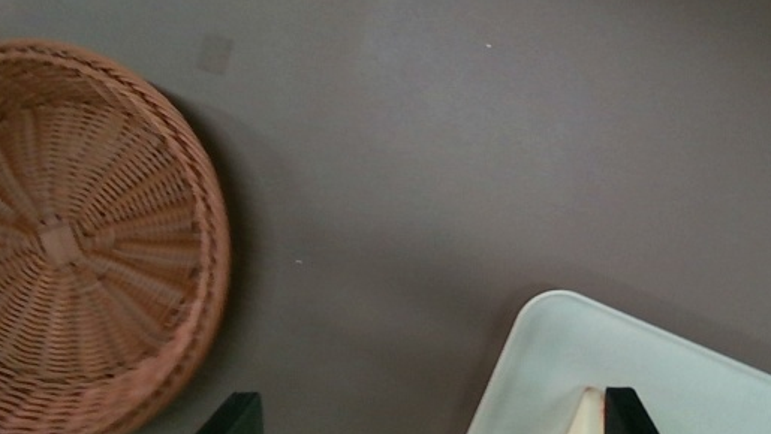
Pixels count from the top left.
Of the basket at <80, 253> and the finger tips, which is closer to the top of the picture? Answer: the basket at <80, 253>
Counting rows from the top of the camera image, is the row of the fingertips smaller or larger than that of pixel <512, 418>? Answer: smaller
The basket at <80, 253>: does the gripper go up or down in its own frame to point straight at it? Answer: down
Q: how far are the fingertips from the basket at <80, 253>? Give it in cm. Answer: 41.3
